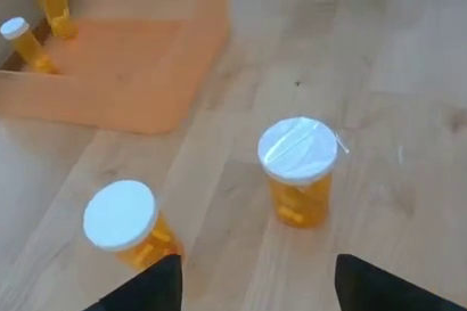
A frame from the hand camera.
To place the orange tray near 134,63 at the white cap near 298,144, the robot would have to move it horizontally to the right in the image.
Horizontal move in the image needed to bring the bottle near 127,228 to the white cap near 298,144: right.
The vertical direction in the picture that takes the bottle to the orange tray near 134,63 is up.
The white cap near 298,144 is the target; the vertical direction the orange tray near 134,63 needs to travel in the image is down.
